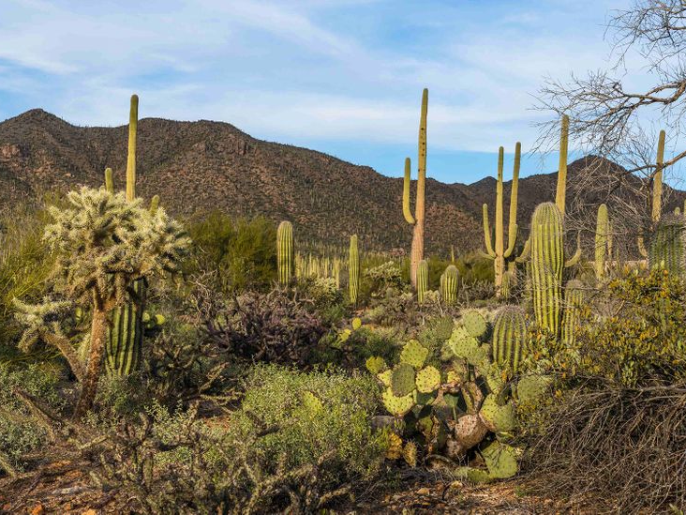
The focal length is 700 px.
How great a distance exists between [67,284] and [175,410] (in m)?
1.76

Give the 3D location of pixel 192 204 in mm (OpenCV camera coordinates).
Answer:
(-9267, -3301, 43580)

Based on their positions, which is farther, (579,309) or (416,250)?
(416,250)

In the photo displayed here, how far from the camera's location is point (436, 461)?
17.3 ft

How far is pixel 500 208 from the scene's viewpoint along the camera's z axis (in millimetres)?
22412

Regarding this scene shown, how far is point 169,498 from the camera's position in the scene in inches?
150

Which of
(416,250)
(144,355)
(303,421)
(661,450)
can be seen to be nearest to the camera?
(661,450)

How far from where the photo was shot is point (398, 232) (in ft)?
154

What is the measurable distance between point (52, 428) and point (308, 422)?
186 centimetres

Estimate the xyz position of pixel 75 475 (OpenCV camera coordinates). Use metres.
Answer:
(-1.89, 1.54, 5.03)

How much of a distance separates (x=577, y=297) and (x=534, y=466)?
1588mm

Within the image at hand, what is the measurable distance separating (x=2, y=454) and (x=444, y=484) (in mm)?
3022

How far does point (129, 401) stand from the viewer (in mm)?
6536

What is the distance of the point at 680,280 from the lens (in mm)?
5000

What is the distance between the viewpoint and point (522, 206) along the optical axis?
5170 cm

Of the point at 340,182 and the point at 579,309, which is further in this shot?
the point at 340,182

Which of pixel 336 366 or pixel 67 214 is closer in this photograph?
pixel 67 214

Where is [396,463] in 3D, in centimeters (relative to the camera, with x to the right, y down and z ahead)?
(41, 155, 523)

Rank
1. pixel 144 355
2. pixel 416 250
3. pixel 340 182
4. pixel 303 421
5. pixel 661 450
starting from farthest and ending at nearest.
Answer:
pixel 340 182, pixel 416 250, pixel 144 355, pixel 303 421, pixel 661 450

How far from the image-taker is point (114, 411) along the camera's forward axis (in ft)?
20.1

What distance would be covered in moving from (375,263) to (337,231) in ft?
58.4

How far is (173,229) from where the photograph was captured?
5.70 meters

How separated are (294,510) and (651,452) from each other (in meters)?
2.23
